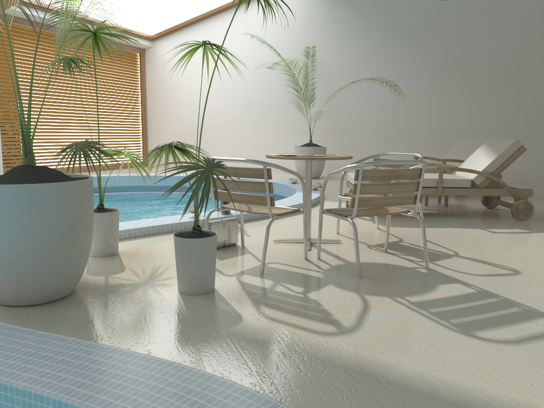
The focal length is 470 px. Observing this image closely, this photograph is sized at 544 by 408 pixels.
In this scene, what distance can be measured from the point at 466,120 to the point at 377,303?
7699 millimetres

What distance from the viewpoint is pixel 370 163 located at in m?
2.90

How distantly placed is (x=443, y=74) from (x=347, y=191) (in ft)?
12.0

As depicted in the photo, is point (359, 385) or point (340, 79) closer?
point (359, 385)

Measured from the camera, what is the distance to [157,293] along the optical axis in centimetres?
264

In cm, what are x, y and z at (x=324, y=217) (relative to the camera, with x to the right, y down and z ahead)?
(57, 15, 510)

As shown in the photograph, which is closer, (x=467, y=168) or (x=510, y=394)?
(x=510, y=394)

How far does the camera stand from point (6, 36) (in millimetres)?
8828

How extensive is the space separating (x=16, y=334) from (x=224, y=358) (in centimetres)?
85

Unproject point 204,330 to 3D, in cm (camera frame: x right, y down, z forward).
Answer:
(-31, 58, 215)

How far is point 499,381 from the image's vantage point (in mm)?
1724

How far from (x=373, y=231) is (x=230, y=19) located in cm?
820

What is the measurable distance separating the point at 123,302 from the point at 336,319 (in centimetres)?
112

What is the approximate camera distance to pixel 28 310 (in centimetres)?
237

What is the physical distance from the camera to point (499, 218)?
16.9 ft

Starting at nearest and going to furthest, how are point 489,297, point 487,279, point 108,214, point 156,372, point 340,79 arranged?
point 156,372 → point 489,297 → point 487,279 → point 108,214 → point 340,79

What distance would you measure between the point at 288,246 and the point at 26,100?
7.89 metres

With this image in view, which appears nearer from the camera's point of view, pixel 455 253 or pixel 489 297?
pixel 489 297

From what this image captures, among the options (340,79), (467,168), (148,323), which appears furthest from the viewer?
(340,79)

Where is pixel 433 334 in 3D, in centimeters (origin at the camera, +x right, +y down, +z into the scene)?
(73, 59, 212)

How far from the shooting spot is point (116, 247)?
3.47 metres

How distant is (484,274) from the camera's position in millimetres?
3047

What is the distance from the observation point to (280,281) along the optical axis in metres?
2.87
